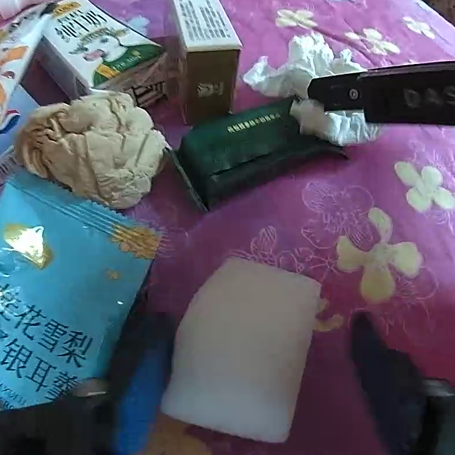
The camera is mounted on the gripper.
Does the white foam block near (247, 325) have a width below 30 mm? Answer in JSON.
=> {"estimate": false}
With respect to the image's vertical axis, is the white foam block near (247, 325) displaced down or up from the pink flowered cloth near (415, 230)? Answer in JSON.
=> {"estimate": "down"}
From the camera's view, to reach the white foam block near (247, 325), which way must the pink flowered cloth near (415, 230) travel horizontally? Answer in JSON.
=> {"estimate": "left"}
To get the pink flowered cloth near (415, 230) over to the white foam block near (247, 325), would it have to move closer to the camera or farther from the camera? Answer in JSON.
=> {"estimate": "closer"}
